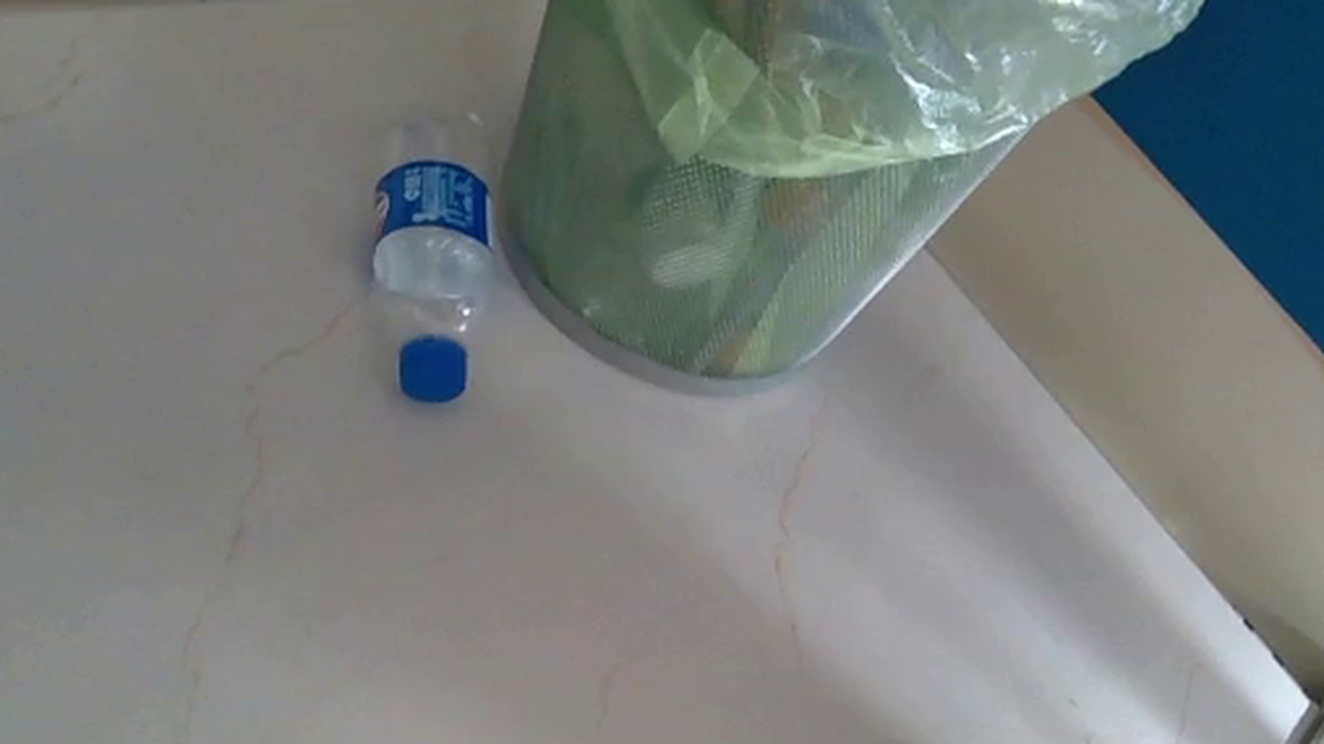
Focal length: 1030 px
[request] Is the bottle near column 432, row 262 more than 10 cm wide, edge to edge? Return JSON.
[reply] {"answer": false}
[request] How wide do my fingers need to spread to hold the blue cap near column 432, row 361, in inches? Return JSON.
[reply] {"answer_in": 1.1}
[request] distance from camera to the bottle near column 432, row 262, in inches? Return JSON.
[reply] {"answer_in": 19.1}
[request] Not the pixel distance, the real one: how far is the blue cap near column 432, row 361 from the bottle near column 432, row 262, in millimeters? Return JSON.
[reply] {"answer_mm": 52}
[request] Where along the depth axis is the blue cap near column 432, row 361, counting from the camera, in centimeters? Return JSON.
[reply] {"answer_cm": 46.7}
